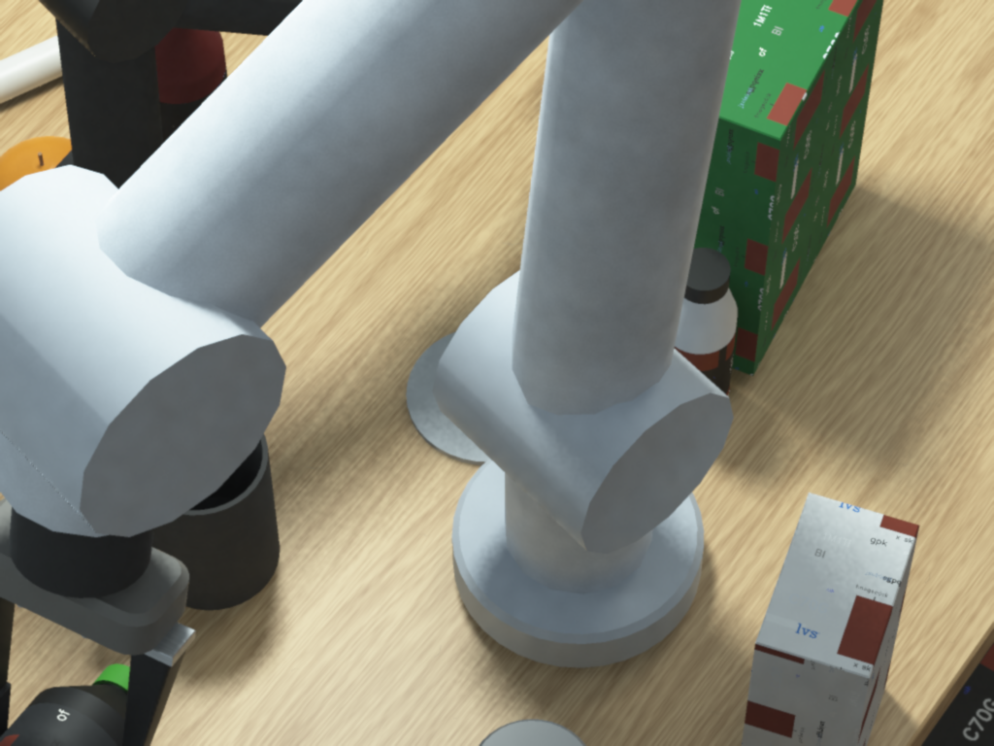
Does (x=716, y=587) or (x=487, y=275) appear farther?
(x=487, y=275)

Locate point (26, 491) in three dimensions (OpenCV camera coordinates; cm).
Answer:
(-20.1, 5.1, 129.7)

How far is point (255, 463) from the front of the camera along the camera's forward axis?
1708mm

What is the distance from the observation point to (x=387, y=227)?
1.878m

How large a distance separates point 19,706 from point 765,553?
1.416 feet

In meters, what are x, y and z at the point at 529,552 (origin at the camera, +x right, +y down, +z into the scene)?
(0.018, 0.099, 1.673)

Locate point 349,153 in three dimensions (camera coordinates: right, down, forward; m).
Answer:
(-0.060, -0.090, 1.243)

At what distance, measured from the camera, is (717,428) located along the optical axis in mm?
1598

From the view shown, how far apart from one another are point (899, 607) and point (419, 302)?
1.314 feet

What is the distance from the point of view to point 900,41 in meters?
1.962

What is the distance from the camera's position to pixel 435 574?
1736mm

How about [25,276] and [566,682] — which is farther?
[566,682]

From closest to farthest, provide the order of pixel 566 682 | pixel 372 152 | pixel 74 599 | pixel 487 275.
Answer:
1. pixel 372 152
2. pixel 74 599
3. pixel 566 682
4. pixel 487 275

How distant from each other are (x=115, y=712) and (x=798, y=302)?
1.869 ft

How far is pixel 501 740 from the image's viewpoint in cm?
154.0

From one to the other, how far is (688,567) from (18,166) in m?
0.471

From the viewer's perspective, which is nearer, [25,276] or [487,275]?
[25,276]

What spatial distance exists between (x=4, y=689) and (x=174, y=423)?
0.847 feet

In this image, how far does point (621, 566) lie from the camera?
1679 millimetres

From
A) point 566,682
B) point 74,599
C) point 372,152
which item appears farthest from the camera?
point 566,682

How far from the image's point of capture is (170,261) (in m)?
1.244

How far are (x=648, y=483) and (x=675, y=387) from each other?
0.059m

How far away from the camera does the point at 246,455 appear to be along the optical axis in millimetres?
1310
